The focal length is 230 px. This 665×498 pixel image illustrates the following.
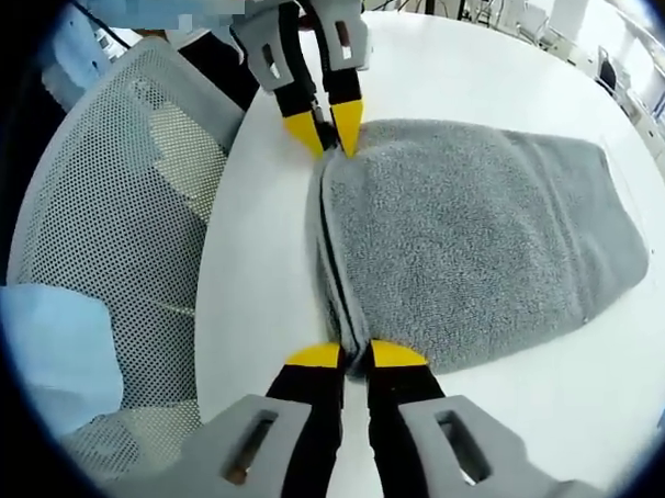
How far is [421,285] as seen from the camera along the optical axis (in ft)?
0.390

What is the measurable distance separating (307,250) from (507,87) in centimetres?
33.6

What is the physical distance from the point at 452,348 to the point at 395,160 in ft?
0.418

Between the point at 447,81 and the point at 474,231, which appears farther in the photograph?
the point at 447,81

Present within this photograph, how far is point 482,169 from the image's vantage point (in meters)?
0.137

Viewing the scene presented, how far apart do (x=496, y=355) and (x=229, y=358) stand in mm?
166

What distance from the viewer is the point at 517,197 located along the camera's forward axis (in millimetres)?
125

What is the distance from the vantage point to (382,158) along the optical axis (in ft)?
0.502

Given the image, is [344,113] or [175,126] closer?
[344,113]

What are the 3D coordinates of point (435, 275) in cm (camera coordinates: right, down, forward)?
(5.7, 1.5, 11.9)

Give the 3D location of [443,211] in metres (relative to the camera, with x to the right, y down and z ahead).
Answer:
(0.070, -0.024, 0.132)

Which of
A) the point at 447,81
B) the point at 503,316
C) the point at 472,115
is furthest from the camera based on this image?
the point at 447,81

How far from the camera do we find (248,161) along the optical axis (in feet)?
0.610

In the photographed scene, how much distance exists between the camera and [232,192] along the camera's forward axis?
17.7cm

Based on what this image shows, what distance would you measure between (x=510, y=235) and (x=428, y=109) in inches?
5.59

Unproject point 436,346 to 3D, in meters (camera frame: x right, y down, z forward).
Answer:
(0.054, 0.052, 0.105)

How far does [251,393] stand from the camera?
0.121m

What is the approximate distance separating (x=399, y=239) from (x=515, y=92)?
0.960ft

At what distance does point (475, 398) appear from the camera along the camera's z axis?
99mm

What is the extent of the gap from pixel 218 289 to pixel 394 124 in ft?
0.610

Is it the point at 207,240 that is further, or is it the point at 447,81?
the point at 447,81

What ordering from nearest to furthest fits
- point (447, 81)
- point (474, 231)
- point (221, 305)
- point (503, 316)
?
1. point (503, 316)
2. point (474, 231)
3. point (221, 305)
4. point (447, 81)

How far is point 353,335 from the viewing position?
4.51 inches
